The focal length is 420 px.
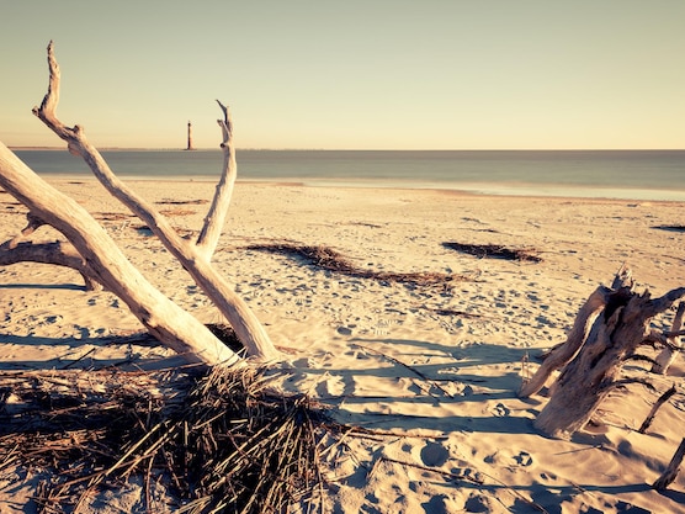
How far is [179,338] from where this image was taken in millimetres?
3499

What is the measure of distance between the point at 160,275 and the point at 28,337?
9.10 ft

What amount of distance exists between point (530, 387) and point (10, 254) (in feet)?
15.7

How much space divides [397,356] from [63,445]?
9.85ft

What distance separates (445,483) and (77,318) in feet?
15.8

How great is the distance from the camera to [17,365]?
157 inches

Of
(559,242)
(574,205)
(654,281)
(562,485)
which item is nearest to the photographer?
(562,485)

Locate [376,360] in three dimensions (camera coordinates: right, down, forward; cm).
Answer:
(36, 108, 440)

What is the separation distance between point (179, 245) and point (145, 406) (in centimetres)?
156

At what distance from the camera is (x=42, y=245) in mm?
3601

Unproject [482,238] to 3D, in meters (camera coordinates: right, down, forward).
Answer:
(3.91, -0.52, 11.71)

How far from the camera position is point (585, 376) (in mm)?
2938

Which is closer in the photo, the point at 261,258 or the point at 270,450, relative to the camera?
the point at 270,450

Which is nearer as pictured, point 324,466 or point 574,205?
point 324,466

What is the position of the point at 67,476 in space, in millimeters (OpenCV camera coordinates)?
(-1659, 1322, 2548)

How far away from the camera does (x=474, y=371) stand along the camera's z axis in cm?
422

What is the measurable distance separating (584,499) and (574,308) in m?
4.25

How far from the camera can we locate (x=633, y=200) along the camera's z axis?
77.7 feet

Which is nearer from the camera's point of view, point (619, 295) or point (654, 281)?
point (619, 295)

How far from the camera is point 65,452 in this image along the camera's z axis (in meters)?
2.68

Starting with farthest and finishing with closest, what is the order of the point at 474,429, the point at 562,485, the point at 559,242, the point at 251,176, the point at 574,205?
the point at 251,176 → the point at 574,205 → the point at 559,242 → the point at 474,429 → the point at 562,485

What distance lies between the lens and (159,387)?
3457 millimetres

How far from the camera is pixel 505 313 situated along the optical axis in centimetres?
598
